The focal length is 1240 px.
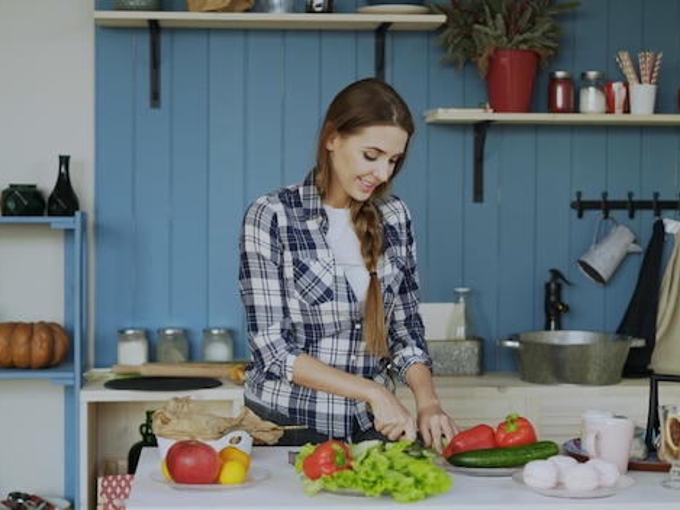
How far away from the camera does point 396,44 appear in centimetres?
428

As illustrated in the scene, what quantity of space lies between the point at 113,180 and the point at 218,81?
1.60 ft

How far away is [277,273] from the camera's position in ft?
8.72

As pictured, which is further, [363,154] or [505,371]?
[505,371]

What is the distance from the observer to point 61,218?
3.91 m

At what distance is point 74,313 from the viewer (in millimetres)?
4074

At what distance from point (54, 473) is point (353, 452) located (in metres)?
2.24

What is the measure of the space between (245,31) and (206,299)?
92 cm

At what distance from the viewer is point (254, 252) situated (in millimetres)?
2656

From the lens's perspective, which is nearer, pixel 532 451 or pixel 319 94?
pixel 532 451

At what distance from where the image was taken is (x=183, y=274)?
13.9 ft

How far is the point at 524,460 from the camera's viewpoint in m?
2.38

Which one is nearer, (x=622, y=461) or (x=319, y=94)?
(x=622, y=461)

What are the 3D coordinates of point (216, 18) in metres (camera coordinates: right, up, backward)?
(-0.40, 0.76, -3.98)

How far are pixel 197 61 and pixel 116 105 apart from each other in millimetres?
312

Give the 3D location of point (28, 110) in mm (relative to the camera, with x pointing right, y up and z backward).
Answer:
(-1054, 488, -4183)

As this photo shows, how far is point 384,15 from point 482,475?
80.5 inches

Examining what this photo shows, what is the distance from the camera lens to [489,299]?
4.36m

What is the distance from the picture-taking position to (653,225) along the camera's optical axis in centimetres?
440

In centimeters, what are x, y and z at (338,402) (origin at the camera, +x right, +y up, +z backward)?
(0, -32, -273)

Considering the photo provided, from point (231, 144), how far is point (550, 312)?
124 cm
